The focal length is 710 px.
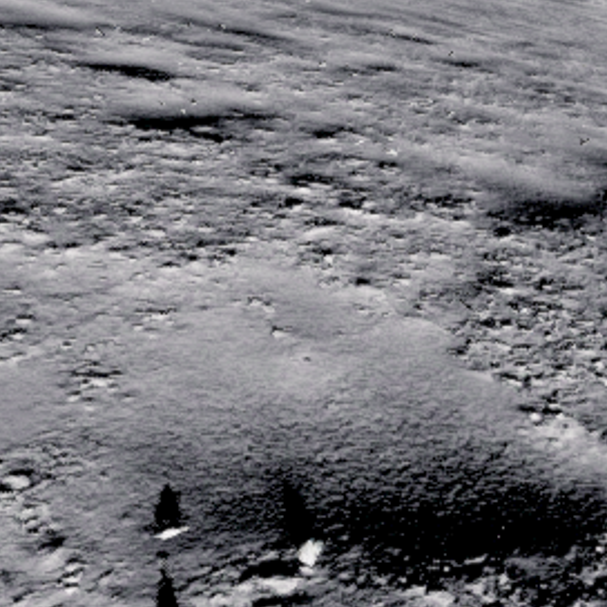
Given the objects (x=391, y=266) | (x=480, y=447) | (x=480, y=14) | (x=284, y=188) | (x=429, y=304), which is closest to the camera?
(x=480, y=447)

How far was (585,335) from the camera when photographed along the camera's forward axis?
2691 mm

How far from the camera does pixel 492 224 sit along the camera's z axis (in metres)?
3.55

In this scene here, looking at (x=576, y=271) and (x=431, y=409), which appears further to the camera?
(x=576, y=271)

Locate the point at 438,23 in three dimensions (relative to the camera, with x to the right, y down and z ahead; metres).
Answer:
(1.87, -3.91, 9.50)

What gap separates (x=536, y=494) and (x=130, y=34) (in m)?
5.17

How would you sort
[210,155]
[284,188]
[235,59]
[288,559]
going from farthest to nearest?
[235,59], [210,155], [284,188], [288,559]

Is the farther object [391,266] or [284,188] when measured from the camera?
[284,188]

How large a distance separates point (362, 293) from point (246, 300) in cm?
44

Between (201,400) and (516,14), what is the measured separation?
12650mm

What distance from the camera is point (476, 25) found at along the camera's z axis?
1002 centimetres

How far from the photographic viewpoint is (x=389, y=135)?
452 cm

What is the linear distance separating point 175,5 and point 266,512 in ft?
21.3

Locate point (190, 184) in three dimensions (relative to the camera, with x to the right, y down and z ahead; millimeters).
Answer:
(-496, -570, 3495)

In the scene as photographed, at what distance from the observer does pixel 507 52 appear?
851 centimetres

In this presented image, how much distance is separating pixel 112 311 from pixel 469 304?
129cm

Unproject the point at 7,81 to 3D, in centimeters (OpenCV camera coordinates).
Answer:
(-164, -130, 449)

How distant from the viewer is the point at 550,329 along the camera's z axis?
8.88 feet

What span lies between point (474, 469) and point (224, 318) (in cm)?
100

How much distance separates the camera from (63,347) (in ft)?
7.59

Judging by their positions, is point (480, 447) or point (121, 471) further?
point (480, 447)

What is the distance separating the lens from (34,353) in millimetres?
2276

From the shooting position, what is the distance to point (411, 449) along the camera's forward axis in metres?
2.05
